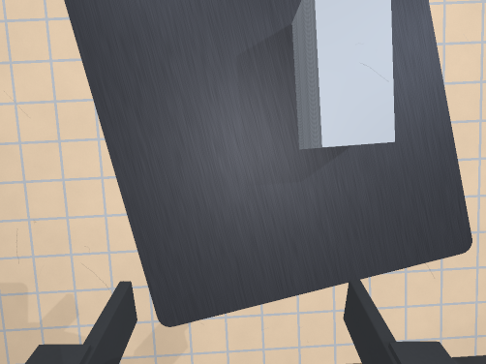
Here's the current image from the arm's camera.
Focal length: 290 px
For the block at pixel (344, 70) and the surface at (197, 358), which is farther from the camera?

The surface at (197, 358)

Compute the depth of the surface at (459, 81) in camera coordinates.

22.1 cm

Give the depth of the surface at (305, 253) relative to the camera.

23.1 cm

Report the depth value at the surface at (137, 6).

21.1 cm

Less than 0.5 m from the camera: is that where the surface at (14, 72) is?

Yep

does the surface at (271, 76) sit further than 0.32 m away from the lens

Nope

